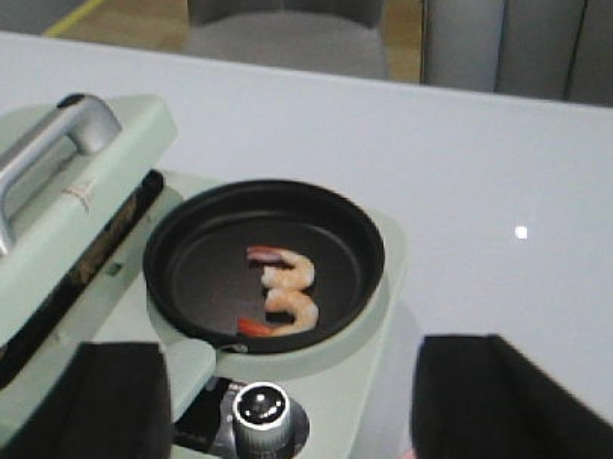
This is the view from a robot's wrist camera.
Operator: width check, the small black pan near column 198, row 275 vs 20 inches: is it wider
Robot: Nope
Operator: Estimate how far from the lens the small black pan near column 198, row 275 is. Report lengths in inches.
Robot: 20.3
